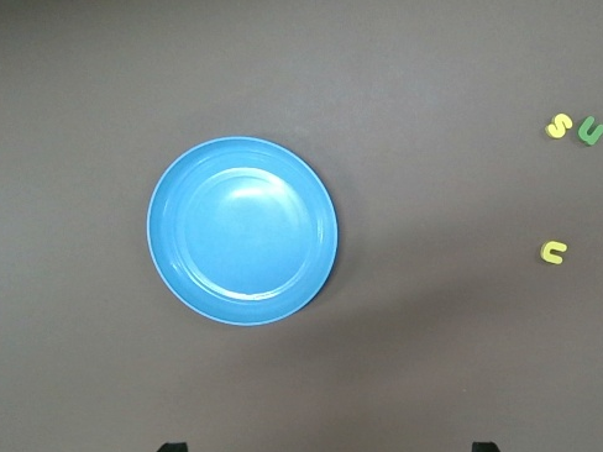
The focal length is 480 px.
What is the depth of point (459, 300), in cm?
53.9
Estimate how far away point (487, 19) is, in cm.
48.1
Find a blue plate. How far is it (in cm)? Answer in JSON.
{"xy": [241, 216], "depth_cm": 51.2}
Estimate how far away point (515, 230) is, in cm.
52.4
